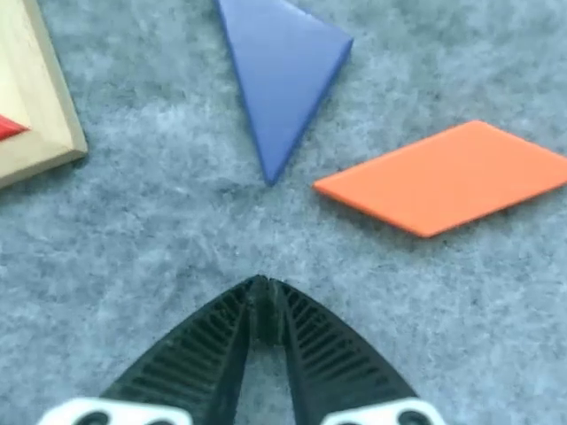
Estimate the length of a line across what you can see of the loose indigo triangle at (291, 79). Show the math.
True span: about 3.1 cm
Opposite edges: (241, 93), (341, 66)
Span in pixels = sqrt((341 - 241)^2 + (93 - 66)^2) = 104 px
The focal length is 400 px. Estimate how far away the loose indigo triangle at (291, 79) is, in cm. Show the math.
Distance from the camera = focal length * true span / span in pixels = 400 * 3.1 / 104 = 11.9 cm
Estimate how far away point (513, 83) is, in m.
0.126
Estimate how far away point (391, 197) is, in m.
0.118
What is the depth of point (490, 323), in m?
0.126
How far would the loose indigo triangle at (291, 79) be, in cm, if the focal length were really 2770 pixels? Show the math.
Distance from the camera = focal length * true span / span in pixels = 2770 * 3.1 / 104 = 82.6 cm
